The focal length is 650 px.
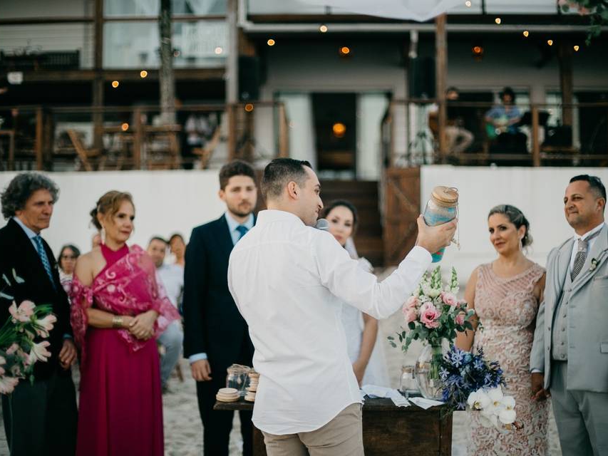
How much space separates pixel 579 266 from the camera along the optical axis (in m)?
3.64

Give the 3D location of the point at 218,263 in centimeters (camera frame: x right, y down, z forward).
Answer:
(-53, 22, 406)

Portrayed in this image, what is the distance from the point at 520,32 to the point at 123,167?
8.35 metres

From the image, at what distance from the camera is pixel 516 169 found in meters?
11.1

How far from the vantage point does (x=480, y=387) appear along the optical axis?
3.10 metres

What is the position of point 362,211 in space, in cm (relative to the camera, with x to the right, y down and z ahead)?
(117, -34, 1306)

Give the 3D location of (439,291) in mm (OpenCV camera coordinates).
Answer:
(701, 330, 3363)

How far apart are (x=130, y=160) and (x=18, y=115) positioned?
2.30m

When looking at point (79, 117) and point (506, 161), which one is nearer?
point (506, 161)

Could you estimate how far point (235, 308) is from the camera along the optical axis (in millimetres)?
4017

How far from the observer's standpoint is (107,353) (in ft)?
13.3

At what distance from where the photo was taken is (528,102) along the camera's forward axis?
1467cm

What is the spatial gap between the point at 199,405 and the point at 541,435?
6.92ft

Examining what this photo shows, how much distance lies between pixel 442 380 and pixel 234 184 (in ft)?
5.67

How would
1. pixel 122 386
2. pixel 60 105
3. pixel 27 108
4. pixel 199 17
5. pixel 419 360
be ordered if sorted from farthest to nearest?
pixel 60 105 > pixel 199 17 > pixel 27 108 > pixel 122 386 > pixel 419 360

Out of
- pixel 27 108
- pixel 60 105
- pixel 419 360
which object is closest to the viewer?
pixel 419 360

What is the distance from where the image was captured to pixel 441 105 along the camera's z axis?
11395 mm

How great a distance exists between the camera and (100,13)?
44.8ft

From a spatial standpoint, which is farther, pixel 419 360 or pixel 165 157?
pixel 165 157

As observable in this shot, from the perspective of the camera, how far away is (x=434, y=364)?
10.8 feet

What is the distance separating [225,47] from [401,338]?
12.1 metres

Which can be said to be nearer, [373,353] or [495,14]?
[373,353]

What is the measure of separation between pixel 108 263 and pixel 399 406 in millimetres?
2056
